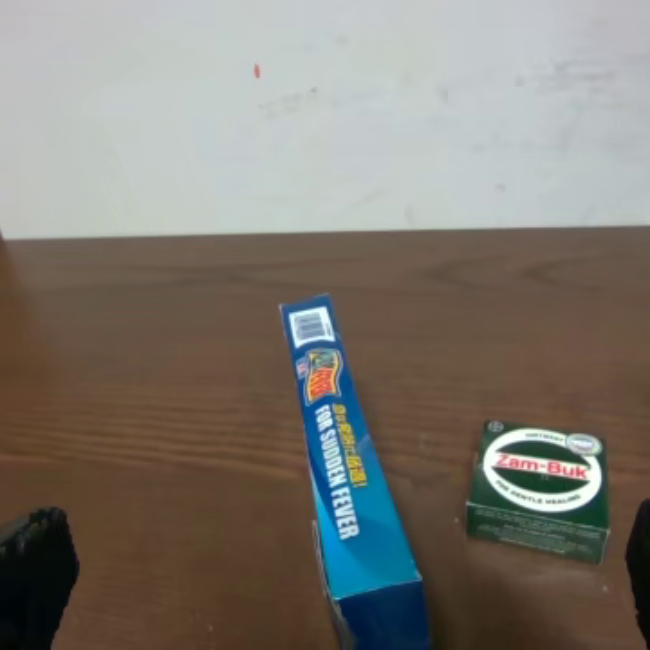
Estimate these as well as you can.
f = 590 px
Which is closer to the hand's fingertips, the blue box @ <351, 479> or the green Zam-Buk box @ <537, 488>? the blue box
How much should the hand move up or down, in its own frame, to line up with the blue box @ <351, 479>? down 0.053 m
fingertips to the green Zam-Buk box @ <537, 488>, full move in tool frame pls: right 0.095 m, down 0.117 m and forward 0.143 m
